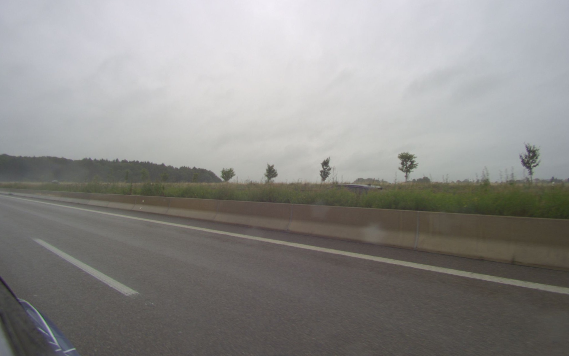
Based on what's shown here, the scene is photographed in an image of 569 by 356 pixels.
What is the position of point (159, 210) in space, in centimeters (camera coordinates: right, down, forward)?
(-551, 148, 1357)

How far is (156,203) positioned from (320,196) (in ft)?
29.3

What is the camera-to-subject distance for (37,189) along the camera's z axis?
31.3m

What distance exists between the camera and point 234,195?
11031mm

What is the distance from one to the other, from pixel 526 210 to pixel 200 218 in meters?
9.56

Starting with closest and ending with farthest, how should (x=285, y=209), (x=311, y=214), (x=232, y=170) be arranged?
1. (x=311, y=214)
2. (x=285, y=209)
3. (x=232, y=170)

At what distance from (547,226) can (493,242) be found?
82 centimetres

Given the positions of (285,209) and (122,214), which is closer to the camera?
(285,209)

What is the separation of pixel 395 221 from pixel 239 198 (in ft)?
19.3

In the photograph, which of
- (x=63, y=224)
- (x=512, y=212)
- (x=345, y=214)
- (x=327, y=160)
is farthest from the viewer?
(x=327, y=160)

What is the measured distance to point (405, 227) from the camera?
6463 mm

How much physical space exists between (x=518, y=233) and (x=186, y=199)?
35.2ft

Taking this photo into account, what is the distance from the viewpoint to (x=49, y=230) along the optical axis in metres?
9.62

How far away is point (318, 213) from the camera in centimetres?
798

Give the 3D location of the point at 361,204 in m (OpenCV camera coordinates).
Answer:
(2.08, 0.68, 7.60)

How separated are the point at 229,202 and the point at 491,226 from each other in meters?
7.65

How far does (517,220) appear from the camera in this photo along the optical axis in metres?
5.26

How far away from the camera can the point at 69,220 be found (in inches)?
474

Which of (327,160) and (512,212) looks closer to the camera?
(512,212)

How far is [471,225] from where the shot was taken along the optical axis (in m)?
5.66

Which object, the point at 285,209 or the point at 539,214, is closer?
the point at 539,214

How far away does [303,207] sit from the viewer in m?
8.37

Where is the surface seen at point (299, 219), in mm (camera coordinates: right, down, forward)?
(551, 1151, 8330)
